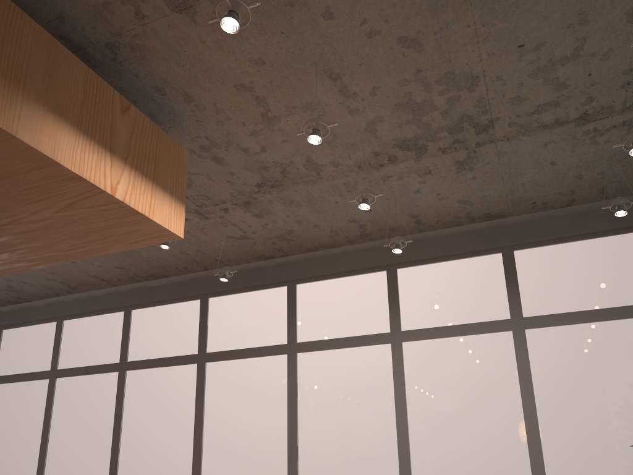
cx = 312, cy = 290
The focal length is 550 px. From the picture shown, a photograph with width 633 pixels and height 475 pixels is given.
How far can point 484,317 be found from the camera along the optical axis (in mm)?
4592

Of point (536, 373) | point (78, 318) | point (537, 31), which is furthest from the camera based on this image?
point (78, 318)

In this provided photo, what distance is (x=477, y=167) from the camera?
3.95 m

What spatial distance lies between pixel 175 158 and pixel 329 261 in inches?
92.5

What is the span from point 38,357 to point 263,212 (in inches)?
147

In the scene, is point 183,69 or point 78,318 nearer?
point 183,69

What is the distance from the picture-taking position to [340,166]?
3.90m

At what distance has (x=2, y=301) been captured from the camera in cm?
681

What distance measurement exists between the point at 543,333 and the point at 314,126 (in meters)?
2.71

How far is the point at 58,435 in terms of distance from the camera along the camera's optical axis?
6.05 metres

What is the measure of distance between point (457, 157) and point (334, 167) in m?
0.87

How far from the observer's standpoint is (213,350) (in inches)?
219

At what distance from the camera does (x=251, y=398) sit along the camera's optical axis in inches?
206

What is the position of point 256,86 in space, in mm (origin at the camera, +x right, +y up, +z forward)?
(-314, 1151, 3084)

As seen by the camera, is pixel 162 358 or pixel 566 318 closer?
pixel 566 318

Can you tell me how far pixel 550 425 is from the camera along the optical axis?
4.17 meters

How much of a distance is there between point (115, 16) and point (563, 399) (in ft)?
12.8

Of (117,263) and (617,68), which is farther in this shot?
(117,263)

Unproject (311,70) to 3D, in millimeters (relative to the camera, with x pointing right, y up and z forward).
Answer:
(-6, 1194, 2968)

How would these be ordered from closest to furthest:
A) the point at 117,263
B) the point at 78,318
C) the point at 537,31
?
the point at 537,31, the point at 117,263, the point at 78,318

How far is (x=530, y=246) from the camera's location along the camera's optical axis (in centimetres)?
460

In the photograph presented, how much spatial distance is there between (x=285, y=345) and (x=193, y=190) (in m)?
1.79

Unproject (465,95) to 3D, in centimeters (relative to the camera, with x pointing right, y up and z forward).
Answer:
(90, 114, 319)
